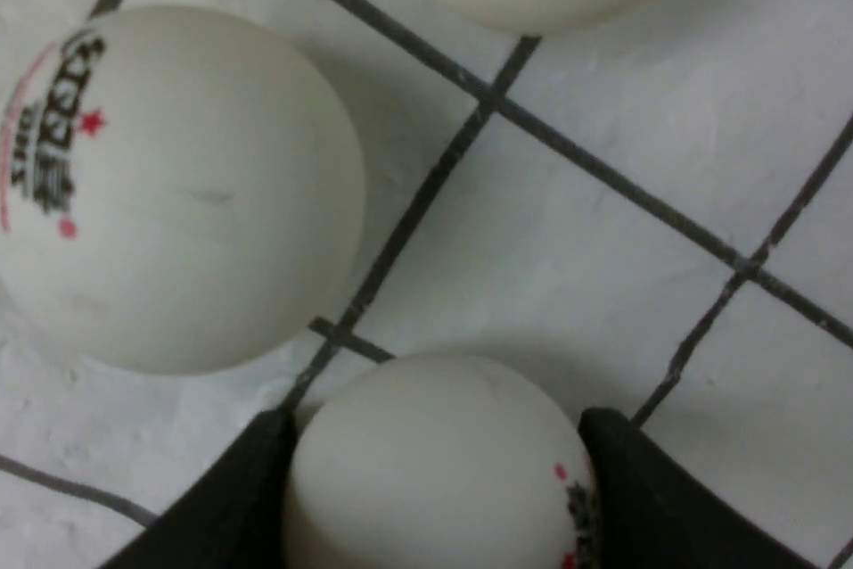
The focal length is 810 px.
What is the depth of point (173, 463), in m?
0.117
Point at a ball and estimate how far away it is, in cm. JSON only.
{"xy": [170, 160], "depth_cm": 7.0}
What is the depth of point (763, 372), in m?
0.128
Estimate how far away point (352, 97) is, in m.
0.108
